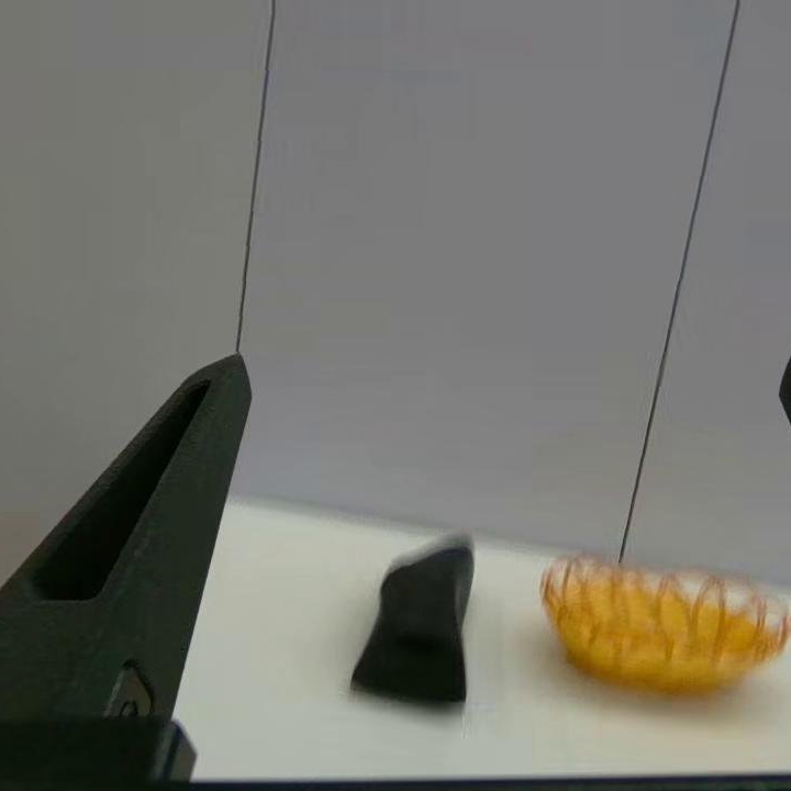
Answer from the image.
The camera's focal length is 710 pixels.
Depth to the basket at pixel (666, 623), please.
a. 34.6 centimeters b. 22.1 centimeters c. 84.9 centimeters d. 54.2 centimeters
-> d
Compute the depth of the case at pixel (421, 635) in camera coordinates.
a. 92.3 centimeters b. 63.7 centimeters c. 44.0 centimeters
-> c
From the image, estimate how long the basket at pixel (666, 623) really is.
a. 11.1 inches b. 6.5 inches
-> b
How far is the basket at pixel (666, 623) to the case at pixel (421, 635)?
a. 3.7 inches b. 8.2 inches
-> b
